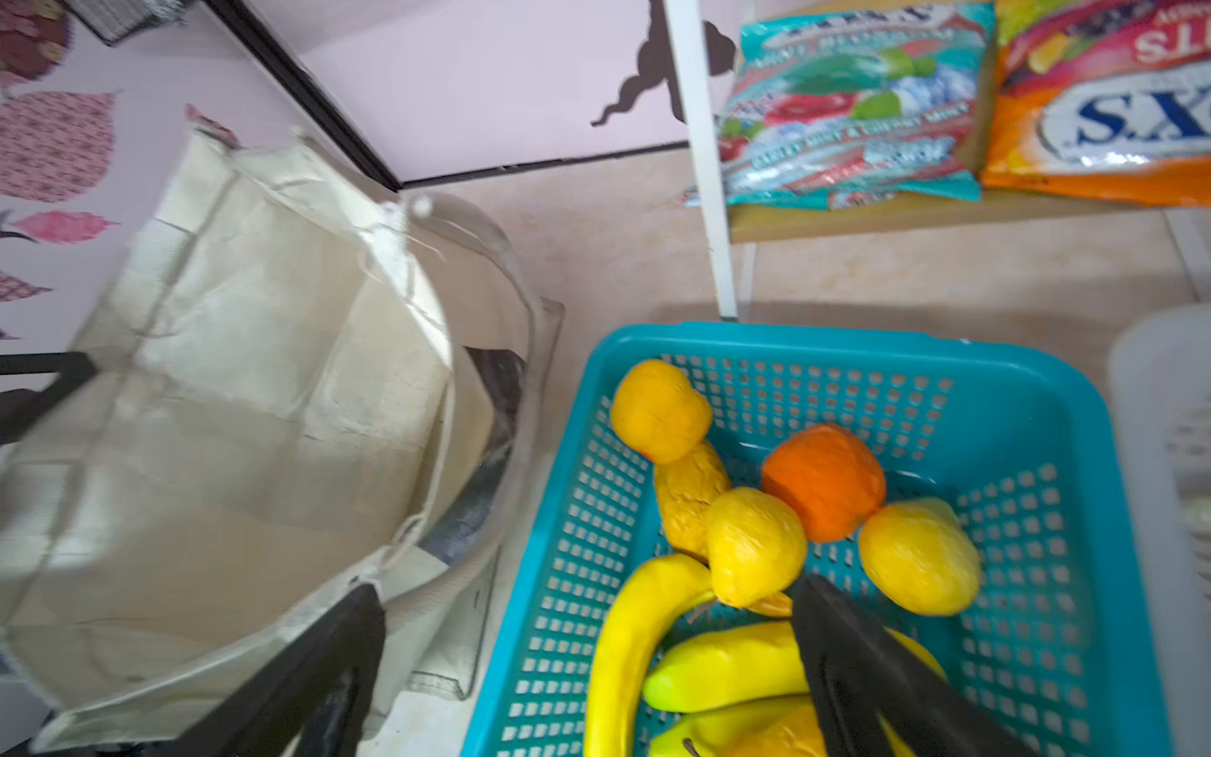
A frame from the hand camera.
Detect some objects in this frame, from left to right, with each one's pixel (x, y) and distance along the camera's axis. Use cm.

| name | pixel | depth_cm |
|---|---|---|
| yellow lemon | [656, 411] | 27.2 |
| yellow banana | [661, 590] | 26.8 |
| yellow lemon | [685, 487] | 29.4 |
| yellow banana | [710, 670] | 24.9 |
| yellow lemon | [757, 544] | 23.4 |
| orange fruit | [832, 481] | 24.9 |
| teal candy bag | [834, 110] | 20.8 |
| yellow lemon | [918, 553] | 22.6 |
| teal plastic basket | [1054, 645] | 18.0 |

